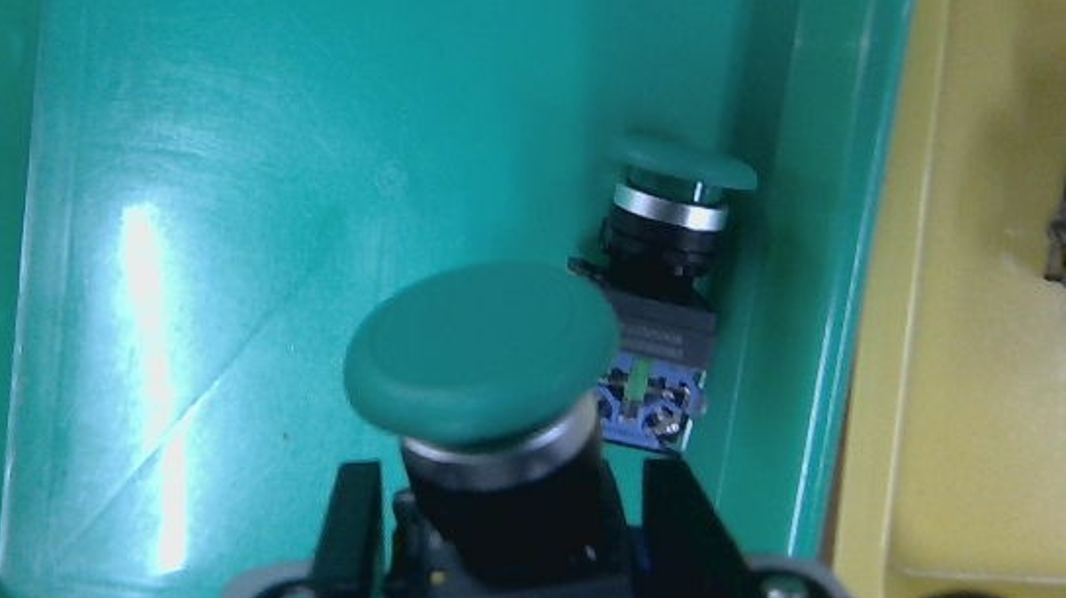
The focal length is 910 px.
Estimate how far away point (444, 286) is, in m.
0.141
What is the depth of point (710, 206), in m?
0.226
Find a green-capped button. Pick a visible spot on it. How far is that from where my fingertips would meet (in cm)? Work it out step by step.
Where the fingertips would meet: pixel (511, 513), depth ≈ 16.0 cm
Green-capped button: pixel (482, 352), depth ≈ 12.3 cm
Ahead = object depth - fingertip depth = 12.3 - 16.0 = -3.7 cm
Right of the fingertips ≈ -0.7 cm
Down from the fingertips ≈ -3.5 cm
Total distance = √(ahead² + right² + down²) = √((-3.7)² + (-0.7)² + (-3.5)²) = 5.1 cm
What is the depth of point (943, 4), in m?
0.225
